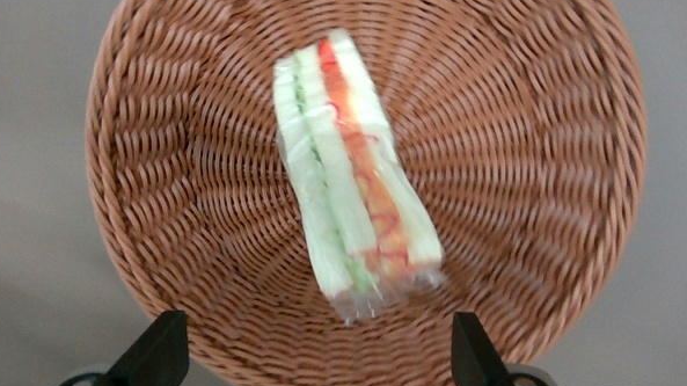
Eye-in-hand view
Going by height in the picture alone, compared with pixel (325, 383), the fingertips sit higher.
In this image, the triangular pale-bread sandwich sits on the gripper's right.
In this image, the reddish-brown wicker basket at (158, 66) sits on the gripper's left.
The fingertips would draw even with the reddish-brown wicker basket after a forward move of 4.0 inches.
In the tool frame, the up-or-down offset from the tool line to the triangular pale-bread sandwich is 1.8 inches up.
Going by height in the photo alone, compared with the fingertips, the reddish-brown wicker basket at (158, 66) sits higher.
